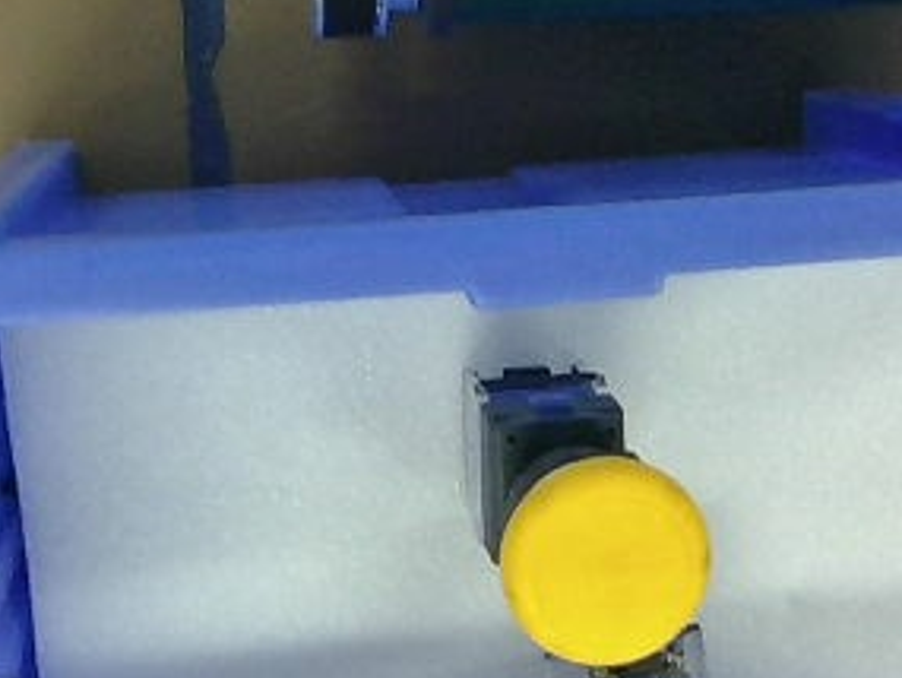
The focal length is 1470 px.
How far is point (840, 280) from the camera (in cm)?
33.4
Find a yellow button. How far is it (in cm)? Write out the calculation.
Position in the image: (609, 540)
Endpoints: (531, 636), (679, 488)
Size in the image = √((679 - 531)² + (636 - 488)²) = 209 px
Real size ≈ 3.8 cm
Distance from the camera = focal length × real size / size in the image = 1470 × 3.8 / 209 = 26.7 cm
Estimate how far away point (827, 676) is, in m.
0.346
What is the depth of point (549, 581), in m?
0.267
